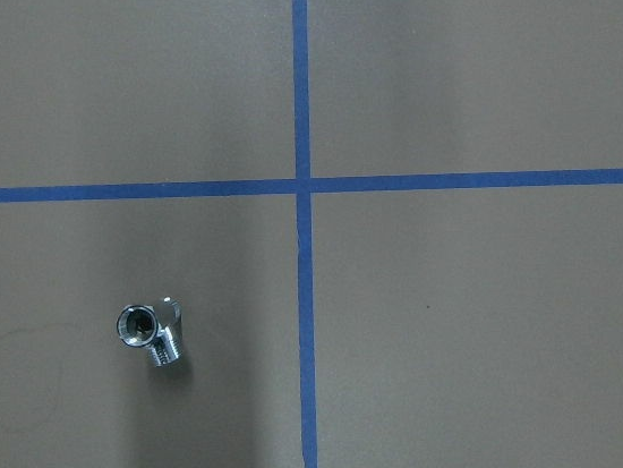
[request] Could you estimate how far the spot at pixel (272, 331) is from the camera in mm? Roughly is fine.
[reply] 355mm
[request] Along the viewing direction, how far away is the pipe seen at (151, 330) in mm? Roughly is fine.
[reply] 308mm
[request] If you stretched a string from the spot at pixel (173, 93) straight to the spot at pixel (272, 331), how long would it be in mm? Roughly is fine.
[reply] 176mm
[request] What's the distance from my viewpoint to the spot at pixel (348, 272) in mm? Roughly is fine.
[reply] 355mm
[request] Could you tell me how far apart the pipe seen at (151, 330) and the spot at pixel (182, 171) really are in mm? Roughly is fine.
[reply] 111mm
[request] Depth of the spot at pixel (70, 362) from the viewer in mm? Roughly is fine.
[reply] 357mm
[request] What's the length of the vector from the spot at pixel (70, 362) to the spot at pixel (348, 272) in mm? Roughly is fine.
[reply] 200mm
